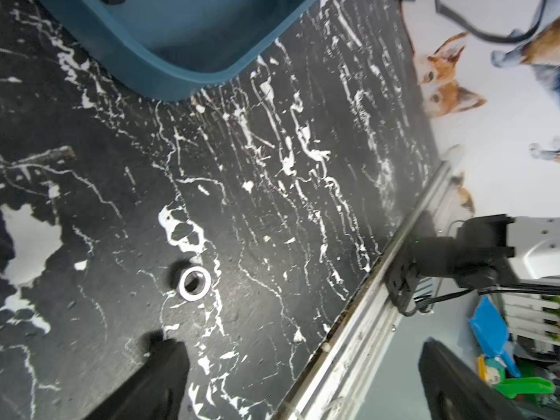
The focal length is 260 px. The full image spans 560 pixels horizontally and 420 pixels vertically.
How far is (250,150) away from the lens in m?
0.255

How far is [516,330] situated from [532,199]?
42.5cm

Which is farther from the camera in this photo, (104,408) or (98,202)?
(98,202)

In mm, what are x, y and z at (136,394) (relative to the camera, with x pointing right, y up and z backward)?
(-37, -46, -74)

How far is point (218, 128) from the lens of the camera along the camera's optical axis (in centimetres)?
23.6

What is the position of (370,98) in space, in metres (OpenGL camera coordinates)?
(0.143, 0.165, -0.399)

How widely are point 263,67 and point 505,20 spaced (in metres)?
0.480

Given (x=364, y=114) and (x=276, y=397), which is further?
(x=364, y=114)

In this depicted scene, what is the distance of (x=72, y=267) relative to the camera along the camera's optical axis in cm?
17.1

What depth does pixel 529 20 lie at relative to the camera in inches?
15.87

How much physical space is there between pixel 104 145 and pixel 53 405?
145 mm

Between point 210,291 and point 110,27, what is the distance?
0.556ft

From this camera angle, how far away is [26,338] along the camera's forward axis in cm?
15.8

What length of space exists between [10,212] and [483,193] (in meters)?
0.753

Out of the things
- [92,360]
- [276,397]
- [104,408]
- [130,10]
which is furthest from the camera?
[276,397]

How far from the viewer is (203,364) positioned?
0.698 feet

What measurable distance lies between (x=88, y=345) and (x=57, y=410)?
0.032 metres

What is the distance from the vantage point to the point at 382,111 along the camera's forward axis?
417 mm

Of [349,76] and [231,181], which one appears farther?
[349,76]

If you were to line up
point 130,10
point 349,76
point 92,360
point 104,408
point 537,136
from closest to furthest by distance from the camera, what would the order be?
point 104,408, point 92,360, point 130,10, point 349,76, point 537,136

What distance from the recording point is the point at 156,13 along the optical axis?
0.685 feet

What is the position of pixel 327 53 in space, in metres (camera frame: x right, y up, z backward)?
(0.064, 0.194, -0.340)

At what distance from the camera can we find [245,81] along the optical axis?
25.8 cm
